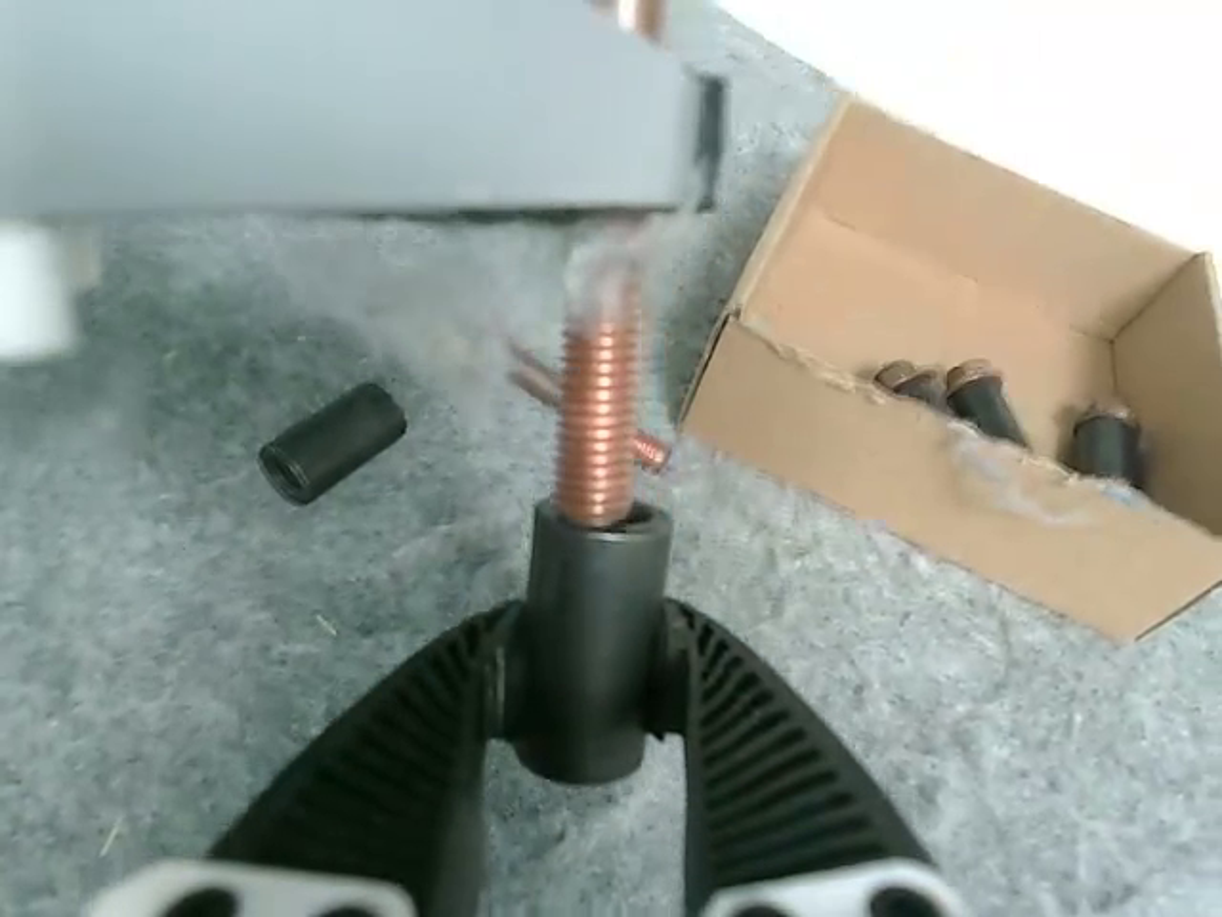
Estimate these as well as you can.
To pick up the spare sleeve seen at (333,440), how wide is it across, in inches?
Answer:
0.7 inches
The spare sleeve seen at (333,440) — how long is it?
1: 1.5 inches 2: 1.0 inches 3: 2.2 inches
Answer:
1
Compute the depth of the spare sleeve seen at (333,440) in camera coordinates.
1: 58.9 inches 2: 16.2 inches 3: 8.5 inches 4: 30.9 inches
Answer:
3
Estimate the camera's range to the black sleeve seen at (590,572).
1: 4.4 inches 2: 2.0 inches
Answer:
1
